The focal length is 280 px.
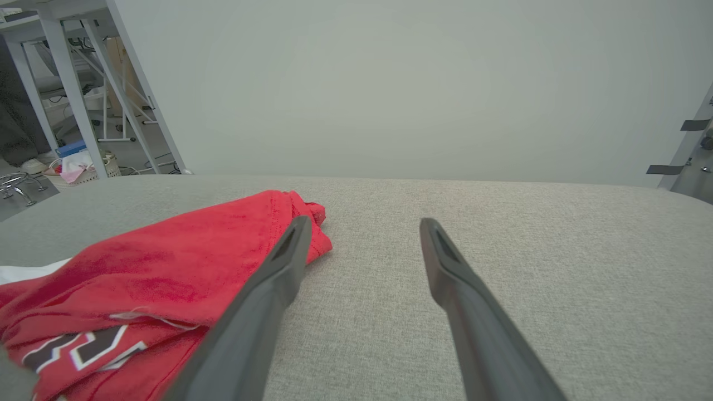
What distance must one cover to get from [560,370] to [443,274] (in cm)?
15.6

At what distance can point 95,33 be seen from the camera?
1.093m

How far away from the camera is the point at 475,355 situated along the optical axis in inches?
2.39

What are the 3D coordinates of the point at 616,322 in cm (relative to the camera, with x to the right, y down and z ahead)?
(18.8, 8.8, 18.8)

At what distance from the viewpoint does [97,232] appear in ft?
1.095

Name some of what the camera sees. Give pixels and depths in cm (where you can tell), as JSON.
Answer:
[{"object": "basket", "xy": [111, 168]}, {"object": "garment", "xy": [166, 268], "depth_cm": 18.6}]

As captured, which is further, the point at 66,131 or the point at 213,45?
the point at 66,131

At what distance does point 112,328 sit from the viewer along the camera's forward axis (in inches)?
6.12

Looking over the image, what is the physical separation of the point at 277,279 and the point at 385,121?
55.9 centimetres

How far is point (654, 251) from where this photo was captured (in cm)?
24.4

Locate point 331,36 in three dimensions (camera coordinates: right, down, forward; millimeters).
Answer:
(-46, -317, 525)

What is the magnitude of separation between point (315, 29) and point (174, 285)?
0.521 meters

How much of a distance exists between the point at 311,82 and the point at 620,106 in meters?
0.596

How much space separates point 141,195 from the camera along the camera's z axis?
16.39 inches

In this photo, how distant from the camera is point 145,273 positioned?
0.181m

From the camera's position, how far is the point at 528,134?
54.7 centimetres

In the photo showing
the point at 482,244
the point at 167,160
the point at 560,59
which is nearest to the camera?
the point at 482,244

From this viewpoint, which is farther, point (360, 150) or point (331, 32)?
point (360, 150)
